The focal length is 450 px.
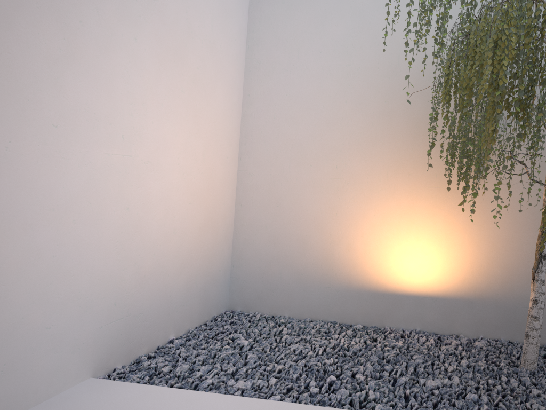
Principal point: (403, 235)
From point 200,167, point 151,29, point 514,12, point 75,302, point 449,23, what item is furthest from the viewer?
point 449,23

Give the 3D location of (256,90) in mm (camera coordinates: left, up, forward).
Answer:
(1157, 1148, 3558)

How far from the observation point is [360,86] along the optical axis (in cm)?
348

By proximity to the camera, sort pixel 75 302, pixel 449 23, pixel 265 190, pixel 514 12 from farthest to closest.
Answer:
pixel 265 190
pixel 449 23
pixel 75 302
pixel 514 12

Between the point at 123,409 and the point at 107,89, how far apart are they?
4.92 ft

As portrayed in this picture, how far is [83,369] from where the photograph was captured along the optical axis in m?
2.21

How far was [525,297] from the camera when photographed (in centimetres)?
350

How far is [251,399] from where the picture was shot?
218cm

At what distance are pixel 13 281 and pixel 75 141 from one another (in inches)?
25.6

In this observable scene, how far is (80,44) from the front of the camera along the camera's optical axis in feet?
6.50

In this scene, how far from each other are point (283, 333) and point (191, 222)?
1.02 meters

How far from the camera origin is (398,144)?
3493 millimetres

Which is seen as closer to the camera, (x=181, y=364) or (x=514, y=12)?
(x=514, y=12)

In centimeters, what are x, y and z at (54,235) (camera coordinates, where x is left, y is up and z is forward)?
(150, 0, 196)

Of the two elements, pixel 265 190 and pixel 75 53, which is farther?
pixel 265 190

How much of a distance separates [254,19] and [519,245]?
2.74 metres

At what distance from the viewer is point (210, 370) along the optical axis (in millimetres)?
2541

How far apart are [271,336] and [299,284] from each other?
559mm

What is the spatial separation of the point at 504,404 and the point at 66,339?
7.21ft

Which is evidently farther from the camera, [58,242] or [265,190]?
[265,190]

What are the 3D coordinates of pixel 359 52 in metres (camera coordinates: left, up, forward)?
(0.34, 1.41, 3.46)

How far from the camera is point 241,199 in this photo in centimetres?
364

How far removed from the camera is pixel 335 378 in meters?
2.55
